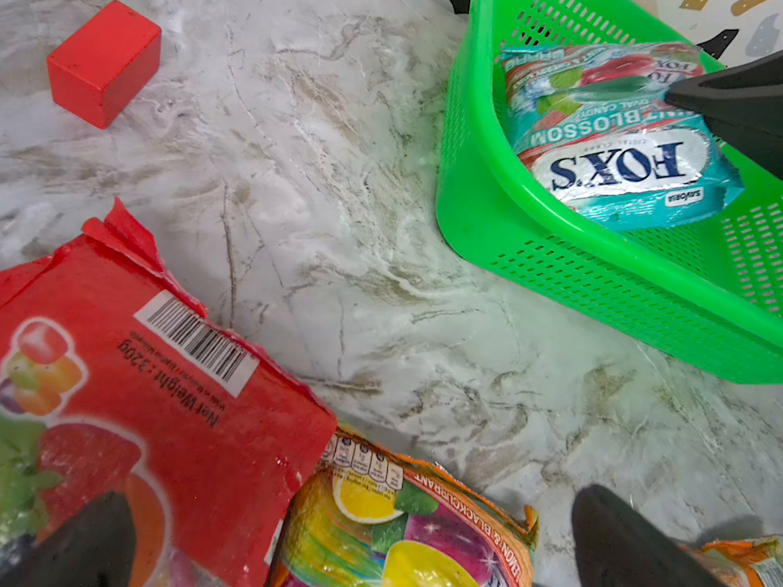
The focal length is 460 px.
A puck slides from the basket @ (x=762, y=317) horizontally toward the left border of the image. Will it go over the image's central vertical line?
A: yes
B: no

A: yes

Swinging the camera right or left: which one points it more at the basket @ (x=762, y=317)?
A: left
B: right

B: right

